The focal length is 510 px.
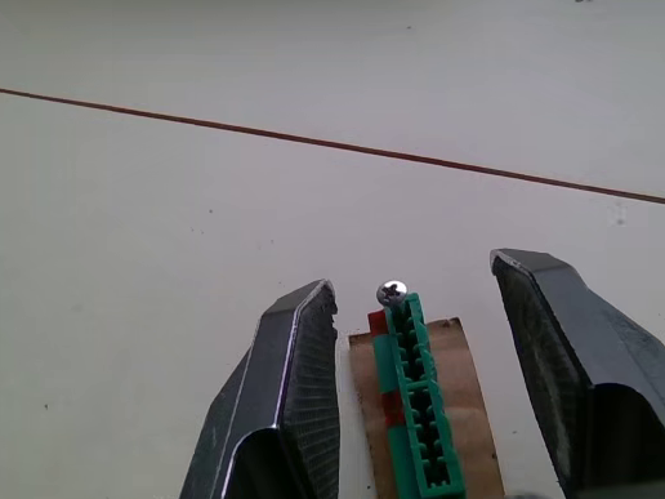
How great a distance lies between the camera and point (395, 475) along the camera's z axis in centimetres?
10.3

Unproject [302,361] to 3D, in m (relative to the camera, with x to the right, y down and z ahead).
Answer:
(-0.004, 0.016, 0.074)

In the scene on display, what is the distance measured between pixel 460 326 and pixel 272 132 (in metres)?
0.098

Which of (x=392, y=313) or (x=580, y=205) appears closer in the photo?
(x=392, y=313)

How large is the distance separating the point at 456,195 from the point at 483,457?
7.6 cm

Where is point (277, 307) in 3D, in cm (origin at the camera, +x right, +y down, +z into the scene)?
(-0.9, 1.0, 8.6)

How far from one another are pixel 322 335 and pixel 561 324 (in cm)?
4.0

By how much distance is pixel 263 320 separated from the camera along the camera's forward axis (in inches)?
3.27

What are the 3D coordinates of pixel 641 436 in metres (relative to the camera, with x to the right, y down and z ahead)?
(0.037, 0.023, 0.058)

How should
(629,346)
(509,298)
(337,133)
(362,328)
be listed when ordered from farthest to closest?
(337,133) > (362,328) > (509,298) > (629,346)

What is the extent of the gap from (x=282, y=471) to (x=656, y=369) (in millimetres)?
49

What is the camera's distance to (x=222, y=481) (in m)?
0.058

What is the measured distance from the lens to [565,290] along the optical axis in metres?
0.072

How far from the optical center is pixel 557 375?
0.067m

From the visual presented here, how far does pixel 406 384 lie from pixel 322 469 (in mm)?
31

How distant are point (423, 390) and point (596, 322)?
0.137 ft

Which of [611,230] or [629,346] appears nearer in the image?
[629,346]

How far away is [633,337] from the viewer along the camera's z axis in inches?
2.48

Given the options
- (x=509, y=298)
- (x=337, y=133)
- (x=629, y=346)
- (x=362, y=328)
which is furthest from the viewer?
(x=337, y=133)

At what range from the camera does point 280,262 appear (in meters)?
0.146

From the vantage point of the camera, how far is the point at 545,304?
0.071 metres

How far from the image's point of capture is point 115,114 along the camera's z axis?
0.663ft

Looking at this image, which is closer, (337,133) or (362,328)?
(362,328)
